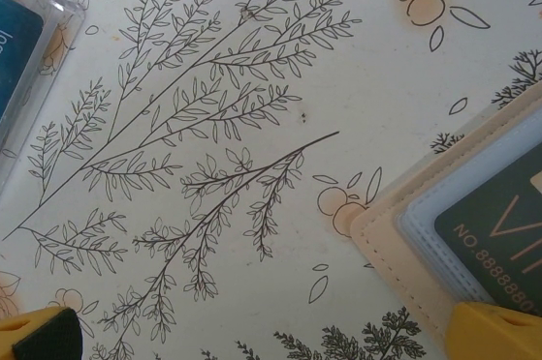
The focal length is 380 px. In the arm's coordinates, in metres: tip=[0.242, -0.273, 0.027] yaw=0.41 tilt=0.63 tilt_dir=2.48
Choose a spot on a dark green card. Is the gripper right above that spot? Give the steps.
Dark green card: pixel (516, 241)
Spot straight below the gripper: (285, 306)
Offset right in the image ≈ 0.057 m
Offset up in the image ≈ 0.020 m
Image right, in the arm's axes = (cos(yaw), sin(yaw)) = (cos(0.41), sin(0.41)) = (0.917, 0.399)
Image up, in the arm's axes = (-sin(yaw), cos(yaw)) = (-0.399, 0.917)
Move = offset right × image right + offset up × image up = 0.057 × (0.917, 0.399) + 0.020 × (-0.399, 0.917) = (0.044, 0.041) m
Target = tip + move = (0.242, -0.273) + (0.044, 0.041) = (0.286, -0.232) m
Distance to move = √(0.044² + 0.041²) = 0.060 m
Lined up (within 0.02 m)? 0.060 ≥ 0.02, so no
